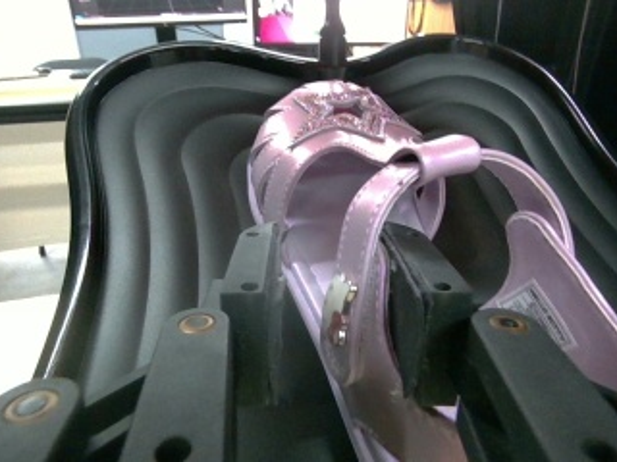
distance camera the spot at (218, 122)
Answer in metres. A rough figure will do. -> ~0.22 m.
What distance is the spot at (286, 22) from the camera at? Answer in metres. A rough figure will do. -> ~1.54 m.
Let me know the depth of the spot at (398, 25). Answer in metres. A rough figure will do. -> ~1.58 m.
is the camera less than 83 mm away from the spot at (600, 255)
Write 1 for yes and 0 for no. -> 0
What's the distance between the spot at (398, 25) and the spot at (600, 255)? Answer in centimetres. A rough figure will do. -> ~160 cm.
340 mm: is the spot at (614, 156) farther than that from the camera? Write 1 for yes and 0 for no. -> 0
